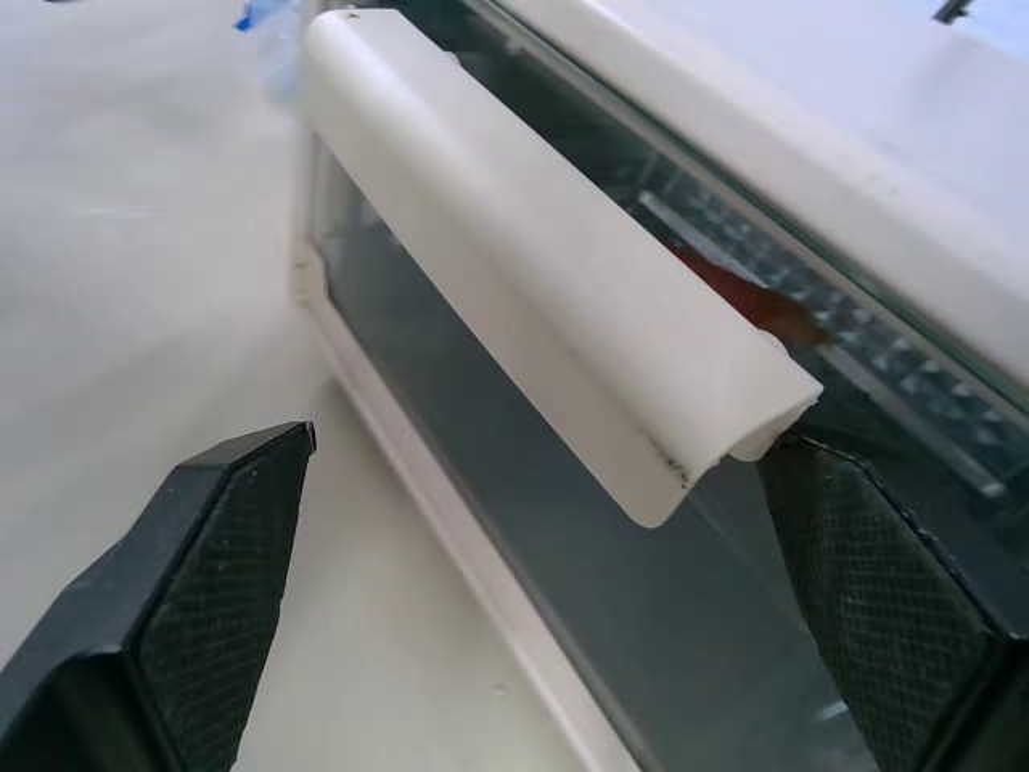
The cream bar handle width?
3.1 cm

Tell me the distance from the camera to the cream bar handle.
9.2 cm

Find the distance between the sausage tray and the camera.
9.1 cm

